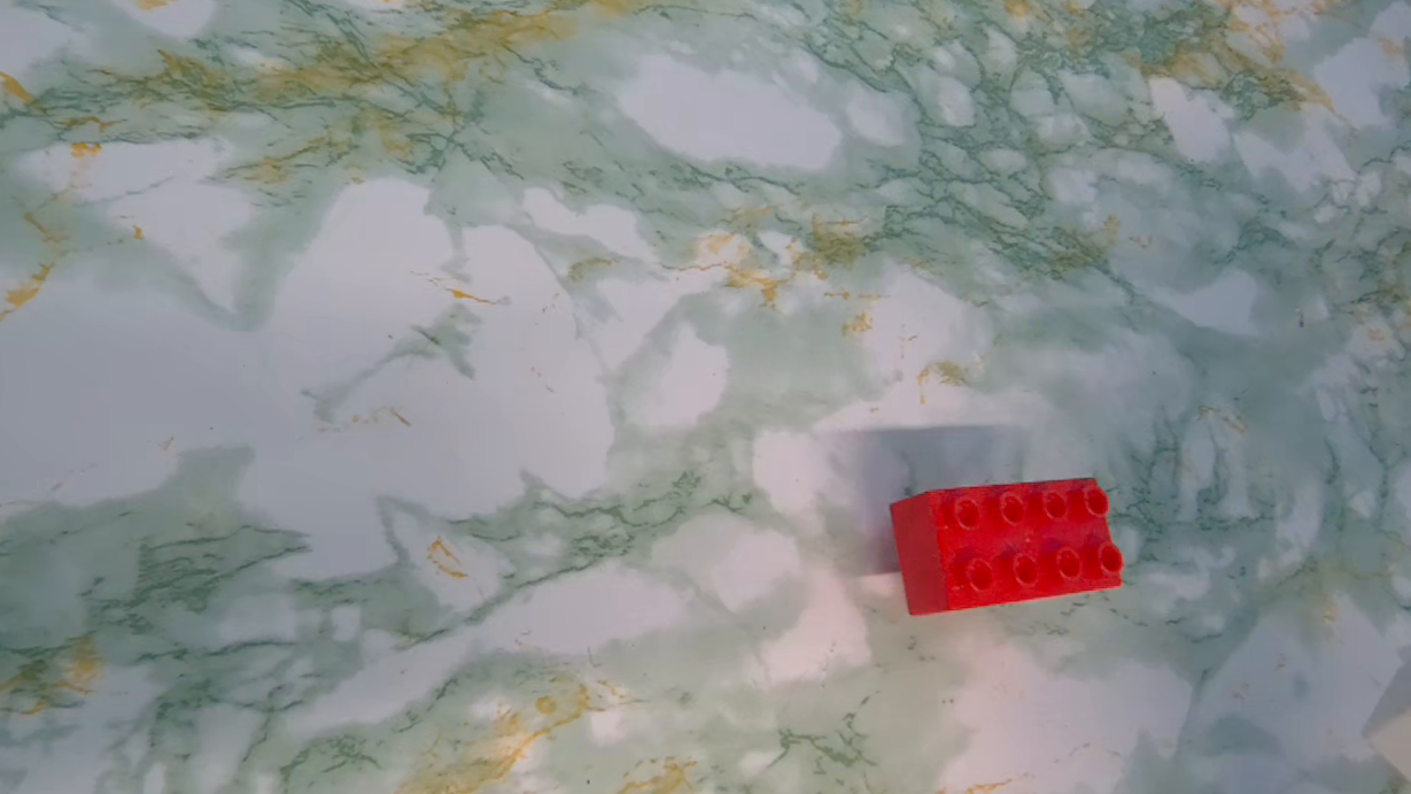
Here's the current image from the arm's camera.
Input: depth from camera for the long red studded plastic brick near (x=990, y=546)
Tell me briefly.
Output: About 21.8 cm from the camera.
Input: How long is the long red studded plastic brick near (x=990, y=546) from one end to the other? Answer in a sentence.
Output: I'd say 6.5 cm.
